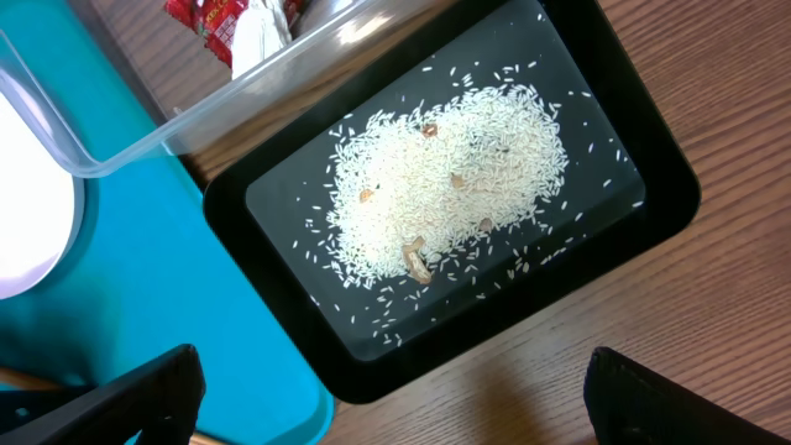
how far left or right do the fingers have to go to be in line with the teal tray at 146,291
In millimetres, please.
left: 201
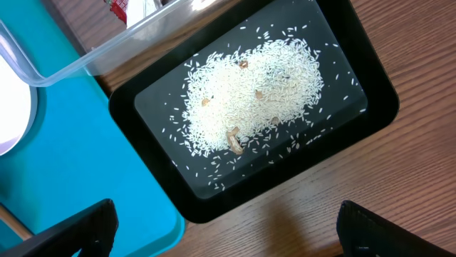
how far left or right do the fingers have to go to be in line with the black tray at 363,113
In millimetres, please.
right: 166
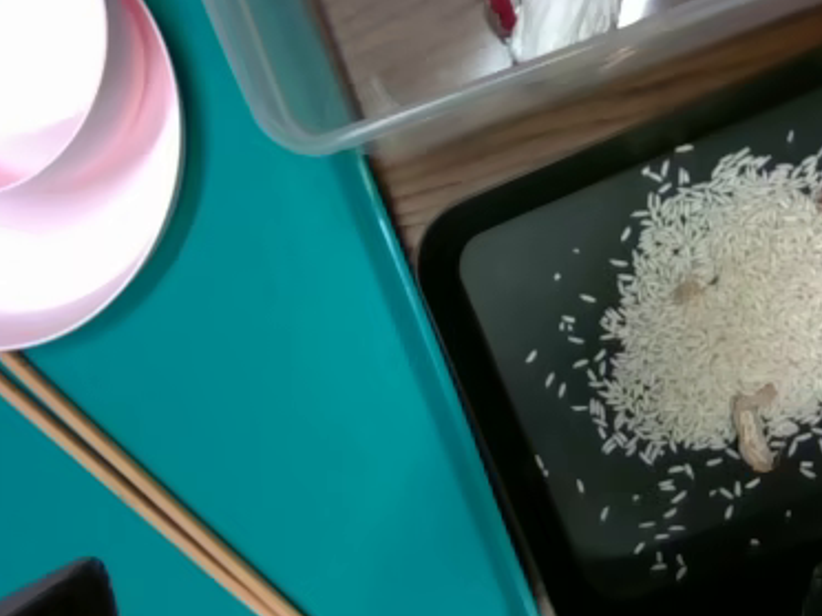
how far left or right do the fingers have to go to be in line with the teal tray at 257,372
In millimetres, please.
left: 90
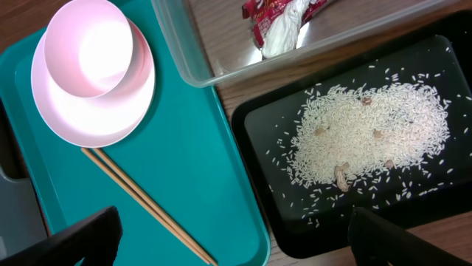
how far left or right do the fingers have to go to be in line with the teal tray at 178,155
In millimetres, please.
left: 77
